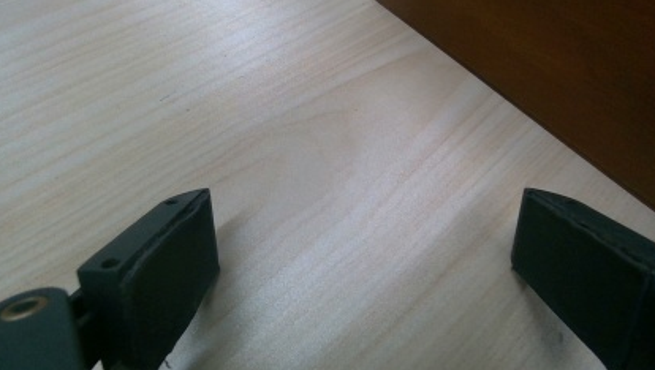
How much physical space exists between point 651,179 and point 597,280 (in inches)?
3.03

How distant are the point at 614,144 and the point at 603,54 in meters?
0.03

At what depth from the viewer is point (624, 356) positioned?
64 mm

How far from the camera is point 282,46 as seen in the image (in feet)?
0.48

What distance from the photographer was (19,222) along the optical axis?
11.1 centimetres

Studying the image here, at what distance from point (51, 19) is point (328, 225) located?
156 millimetres

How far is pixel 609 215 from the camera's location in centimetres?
11.7

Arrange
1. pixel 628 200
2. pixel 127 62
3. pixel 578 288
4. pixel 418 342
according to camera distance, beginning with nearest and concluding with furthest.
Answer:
pixel 578 288 < pixel 418 342 < pixel 628 200 < pixel 127 62

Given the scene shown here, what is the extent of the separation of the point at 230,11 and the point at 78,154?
88 mm

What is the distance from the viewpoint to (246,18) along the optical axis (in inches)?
6.11

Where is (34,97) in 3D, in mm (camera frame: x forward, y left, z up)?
(133, 114, 34)

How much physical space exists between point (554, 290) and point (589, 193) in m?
0.06

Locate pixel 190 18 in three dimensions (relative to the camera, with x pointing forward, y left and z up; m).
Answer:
(0.153, 0.061, 0.074)

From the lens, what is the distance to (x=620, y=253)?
6.4cm

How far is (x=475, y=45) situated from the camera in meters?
0.14

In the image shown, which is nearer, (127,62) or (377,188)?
(377,188)

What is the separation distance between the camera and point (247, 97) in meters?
0.14

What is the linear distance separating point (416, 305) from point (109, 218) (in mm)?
102

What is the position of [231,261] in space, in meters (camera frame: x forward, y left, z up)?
(0.108, 0.030, -0.024)

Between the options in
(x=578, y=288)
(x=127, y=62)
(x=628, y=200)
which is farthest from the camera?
(x=127, y=62)

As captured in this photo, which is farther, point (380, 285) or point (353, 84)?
point (353, 84)

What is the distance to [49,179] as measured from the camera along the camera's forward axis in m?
0.12

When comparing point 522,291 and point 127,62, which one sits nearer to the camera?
point 522,291
